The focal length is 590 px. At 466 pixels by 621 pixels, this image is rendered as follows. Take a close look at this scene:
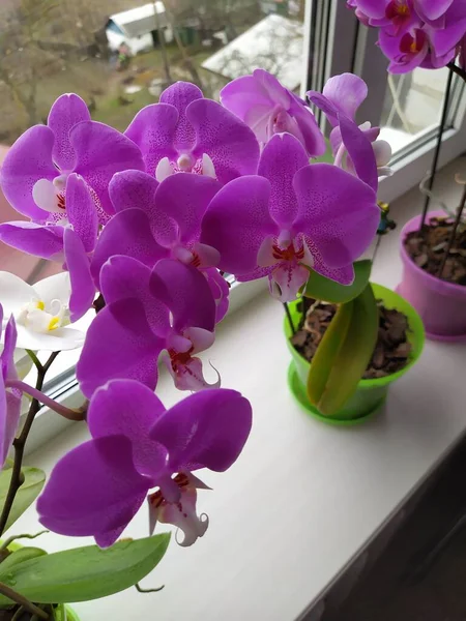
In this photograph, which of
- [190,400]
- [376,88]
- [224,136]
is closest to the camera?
[190,400]

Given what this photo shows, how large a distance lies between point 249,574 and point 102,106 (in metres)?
0.61

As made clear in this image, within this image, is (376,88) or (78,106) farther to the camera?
(376,88)

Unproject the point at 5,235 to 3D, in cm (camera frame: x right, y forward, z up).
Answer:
(-14, 36, 5)

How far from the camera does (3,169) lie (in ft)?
1.25

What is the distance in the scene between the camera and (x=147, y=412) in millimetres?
295

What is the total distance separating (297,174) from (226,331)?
0.65 metres

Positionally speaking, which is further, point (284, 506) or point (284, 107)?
point (284, 506)

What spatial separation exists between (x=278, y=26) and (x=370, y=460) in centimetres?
67

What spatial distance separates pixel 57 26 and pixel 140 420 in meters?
0.55

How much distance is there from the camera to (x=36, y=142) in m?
0.38

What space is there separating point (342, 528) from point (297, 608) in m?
0.11

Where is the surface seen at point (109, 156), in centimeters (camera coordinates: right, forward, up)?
(-7, 35, 9)

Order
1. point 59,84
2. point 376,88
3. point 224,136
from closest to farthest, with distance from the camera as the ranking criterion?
point 224,136, point 59,84, point 376,88

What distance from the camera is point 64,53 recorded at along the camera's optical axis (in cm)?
69

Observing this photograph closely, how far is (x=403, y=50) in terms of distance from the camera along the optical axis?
0.57 m

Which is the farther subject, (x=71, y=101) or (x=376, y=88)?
(x=376, y=88)

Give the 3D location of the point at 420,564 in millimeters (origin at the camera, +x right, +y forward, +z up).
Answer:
(352, 1110, -476)

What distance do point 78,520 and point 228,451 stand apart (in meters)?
0.09

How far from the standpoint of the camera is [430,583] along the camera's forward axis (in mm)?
1124

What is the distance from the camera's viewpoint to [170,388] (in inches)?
34.4

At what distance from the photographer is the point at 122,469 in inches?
11.6

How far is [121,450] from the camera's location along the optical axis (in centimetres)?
29
